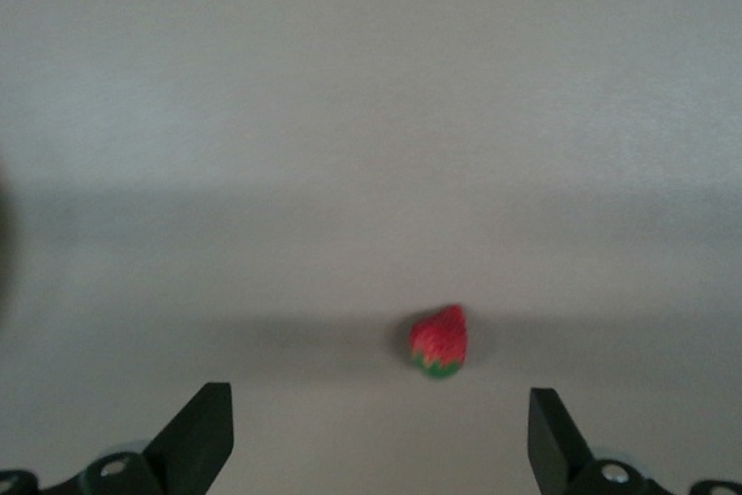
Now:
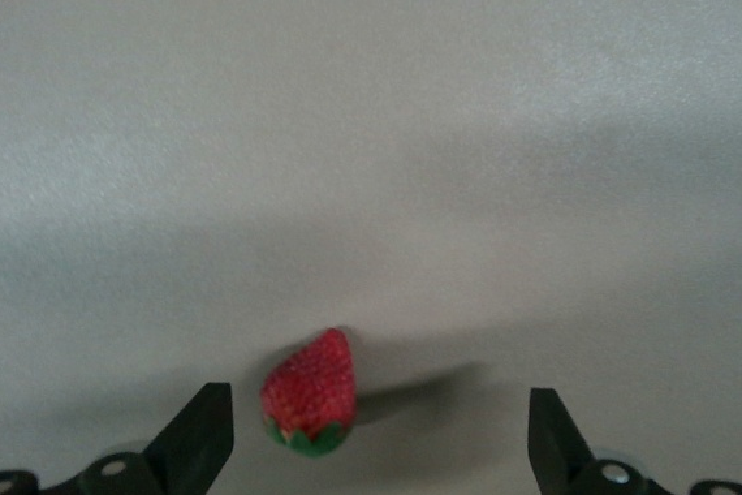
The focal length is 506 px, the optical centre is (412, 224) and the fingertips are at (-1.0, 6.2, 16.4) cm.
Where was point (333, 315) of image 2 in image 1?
[454, 296]
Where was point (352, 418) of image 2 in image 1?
[462, 362]
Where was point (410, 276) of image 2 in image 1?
[508, 279]
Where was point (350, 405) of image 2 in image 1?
[464, 352]
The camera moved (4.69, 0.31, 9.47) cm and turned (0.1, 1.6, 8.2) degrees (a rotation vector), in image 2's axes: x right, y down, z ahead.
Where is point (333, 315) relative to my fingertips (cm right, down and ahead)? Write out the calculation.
Same point in image 1: (454, 296)
Lens distortion: small
Without the rotation = (454, 296) rotated by (-0.1, -1.6, -8.2) degrees = (450, 291)
Disparity in x = 450 − 333 = 117 px
Pixels from centre = 450 − 412 = 38 px
Depth = (focal length × move right − pixels from centre × move ahead) / disparity = (506 × 4.69 − 38 × 9.47) / 117 = (2373.14 − 359.86) / 117 = 2013.28 / 117 = 17.2 cm
Right of the camera = (x − centre x) × depth / focal length = (333 − 412) × 17.2 / 506 = -2.7 cm
Down from the camera = (y − centre y) × depth / focal length = (315 − 224) × 17.2 / 506 = 3.1 cm
Offset = (right, down, depth) − fingertips = (-2.7, 3.1, 17.2) − (-1.0, 6.2, 16.4) = (-1.7, -3.1, 0.8) cm
Would closing now pinch that exact spot? no
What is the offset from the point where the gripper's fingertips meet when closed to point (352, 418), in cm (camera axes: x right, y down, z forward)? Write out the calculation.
Same point in image 1: (462, 362)
Lens distortion: small
Without the rotation = (462, 362) rotated by (-0.1, -1.6, -8.2) degrees = (467, 355)
Disparity in x = 467 − 352 = 115 px
Pixels from centre = 467 − 412 = 55 px
Depth = (focal length × move right − pixels from centre × move ahead) / disparity = (506 × 4.69 − 55 × 9.47) / 115 = (2373.14 − 520.85) / 115 = 1852.29 / 115 = 16.1 cm
Right of the camera = (x − centre x) × depth / focal length = (352 − 412) × 16.1 / 506 = -1.9 cm
Down from the camera = (y − centre y) × depth / focal length = (418 − 224) × 16.1 / 506 = 6.2 cm
Offset = (right, down, depth) − fingertips = (-1.9, 6.2, 16.1) − (-1.0, 6.2, 16.4) = (-0.9, 0.0, -0.3) cm
Would closing now pinch that exact spot? yes
